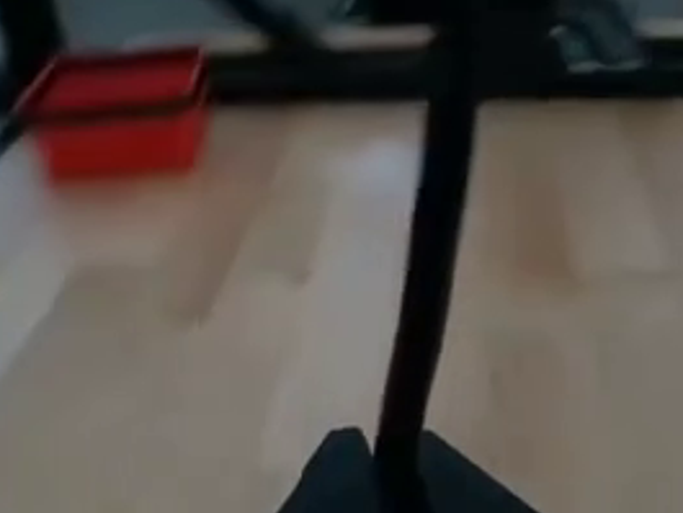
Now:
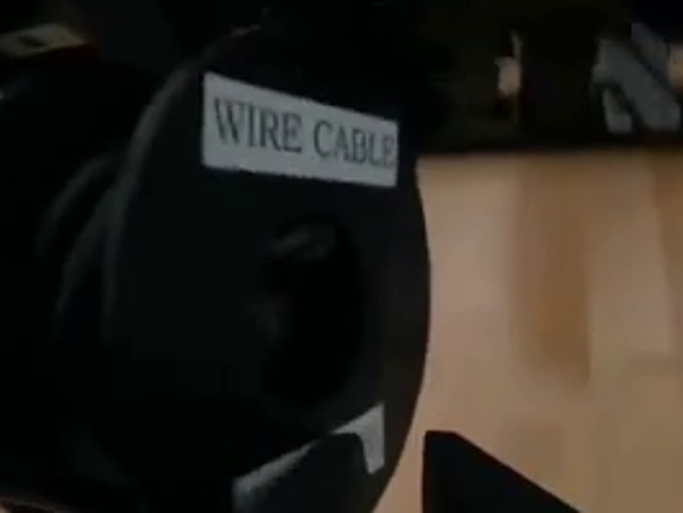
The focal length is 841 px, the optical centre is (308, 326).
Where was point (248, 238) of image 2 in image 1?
moved
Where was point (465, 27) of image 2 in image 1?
moved
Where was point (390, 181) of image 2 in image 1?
moved
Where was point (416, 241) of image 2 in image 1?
moved
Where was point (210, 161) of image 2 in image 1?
out of view
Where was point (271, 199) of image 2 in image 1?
moved
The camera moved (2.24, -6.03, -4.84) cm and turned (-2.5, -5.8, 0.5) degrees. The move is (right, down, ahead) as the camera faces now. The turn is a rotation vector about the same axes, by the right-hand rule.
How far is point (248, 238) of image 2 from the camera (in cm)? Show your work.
Match in image 1: it moved, so can't triangulate
Depth ≈ 10.8 cm
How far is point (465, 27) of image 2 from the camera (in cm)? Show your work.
Match in image 1: it moved, so can't triangulate
Depth ≈ 14.0 cm
